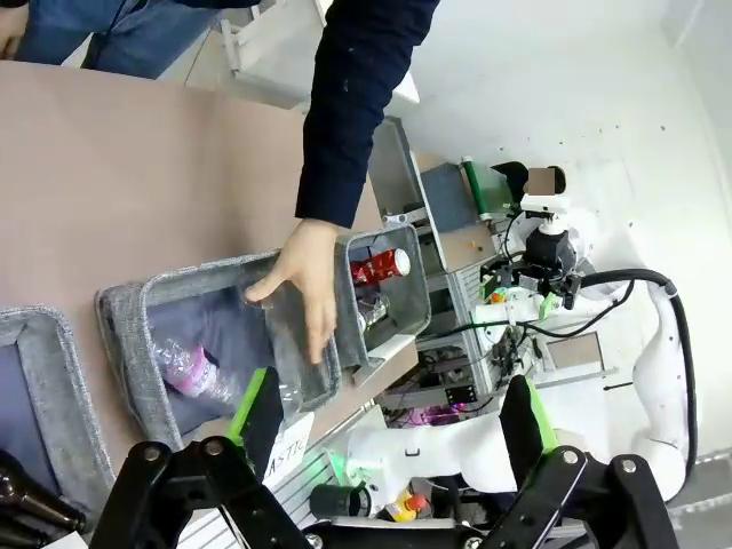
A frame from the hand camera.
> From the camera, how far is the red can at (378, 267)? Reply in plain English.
Depth: 77.1 cm.
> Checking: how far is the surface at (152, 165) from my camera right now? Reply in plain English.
That's 49.8 cm.
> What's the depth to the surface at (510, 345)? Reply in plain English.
Its depth is about 210.4 cm.
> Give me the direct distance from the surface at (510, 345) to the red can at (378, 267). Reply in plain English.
Close to 157.3 cm.
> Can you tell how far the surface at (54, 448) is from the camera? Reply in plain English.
Close to 29.9 cm.
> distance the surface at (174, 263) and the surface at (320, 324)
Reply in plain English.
I get 20.8 cm.
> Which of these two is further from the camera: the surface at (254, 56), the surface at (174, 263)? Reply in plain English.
The surface at (254, 56) is deeper.
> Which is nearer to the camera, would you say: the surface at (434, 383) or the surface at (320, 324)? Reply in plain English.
The surface at (320, 324) is closer to the camera.
